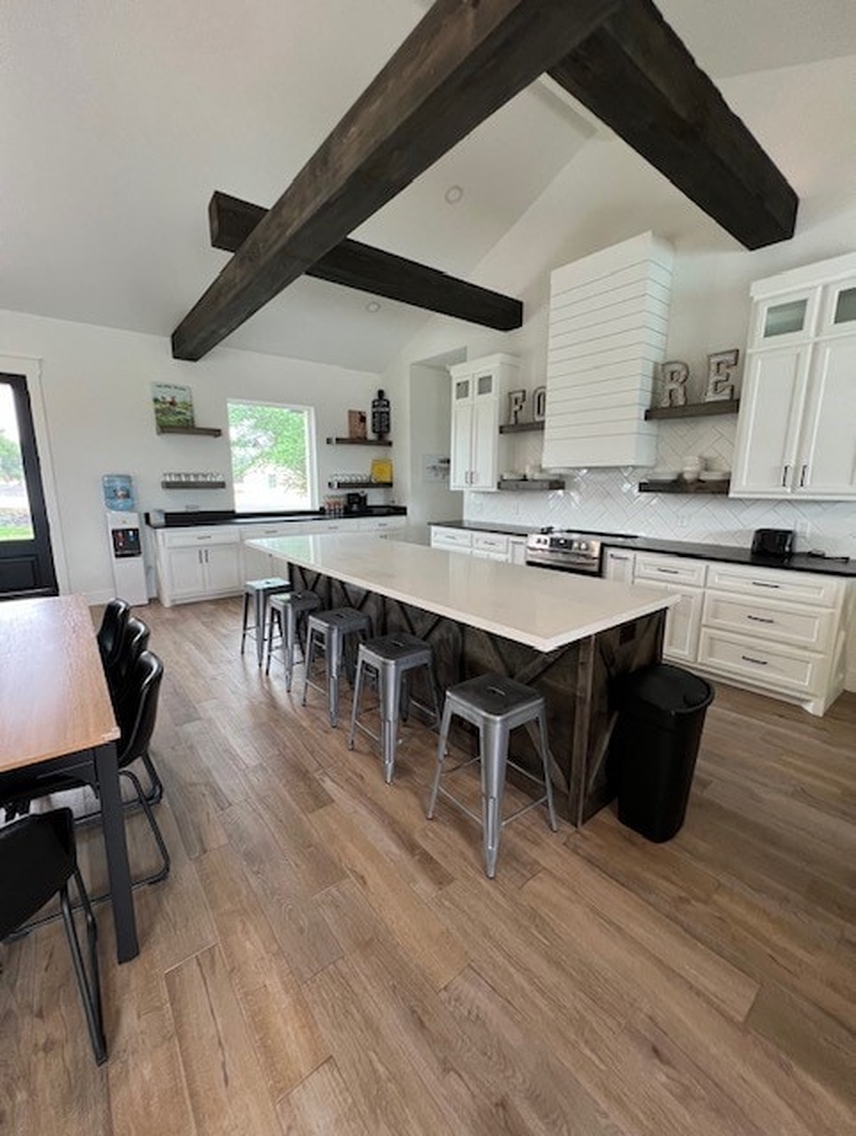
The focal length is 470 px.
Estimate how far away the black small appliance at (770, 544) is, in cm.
312.1
